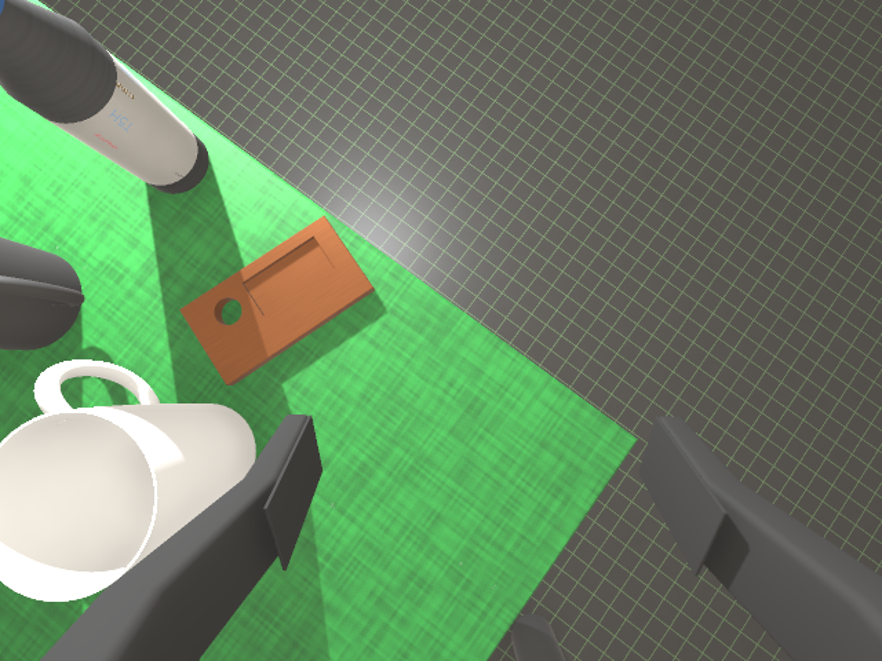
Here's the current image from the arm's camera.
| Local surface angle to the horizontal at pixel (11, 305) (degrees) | 89 |
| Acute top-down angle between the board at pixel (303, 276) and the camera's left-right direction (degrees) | 34 |
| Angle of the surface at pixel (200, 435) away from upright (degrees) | 3 |
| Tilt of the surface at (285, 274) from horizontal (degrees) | 0 |
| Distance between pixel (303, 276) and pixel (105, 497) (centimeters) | 18.9 |
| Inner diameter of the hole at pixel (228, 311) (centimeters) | 2.1 |
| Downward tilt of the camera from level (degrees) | 84 |
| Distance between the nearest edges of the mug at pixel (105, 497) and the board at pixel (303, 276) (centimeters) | 1.5 |
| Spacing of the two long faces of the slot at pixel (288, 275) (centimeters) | 3.1 |
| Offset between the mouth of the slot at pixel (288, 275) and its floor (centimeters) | 0.4 |
